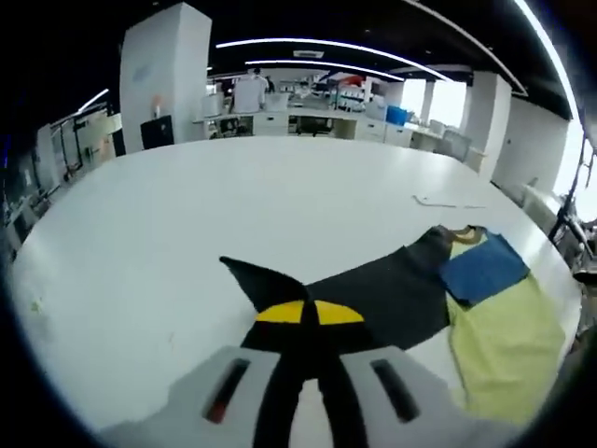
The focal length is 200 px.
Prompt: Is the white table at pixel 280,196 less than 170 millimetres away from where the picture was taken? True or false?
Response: False

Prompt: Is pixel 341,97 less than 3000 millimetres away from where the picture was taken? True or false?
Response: False

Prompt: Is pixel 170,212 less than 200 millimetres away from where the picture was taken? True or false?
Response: False

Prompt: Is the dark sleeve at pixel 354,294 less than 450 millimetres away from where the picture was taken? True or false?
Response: True

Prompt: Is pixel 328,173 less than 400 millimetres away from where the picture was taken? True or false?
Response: False

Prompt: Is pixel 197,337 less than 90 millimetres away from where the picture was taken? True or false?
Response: False

